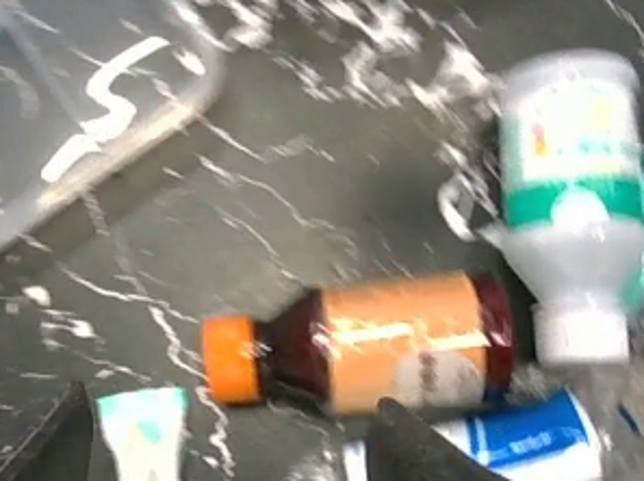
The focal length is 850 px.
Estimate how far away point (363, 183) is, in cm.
32.0
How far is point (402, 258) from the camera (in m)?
0.32
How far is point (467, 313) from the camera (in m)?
0.27
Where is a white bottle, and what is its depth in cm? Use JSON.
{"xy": [575, 239], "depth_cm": 26.8}
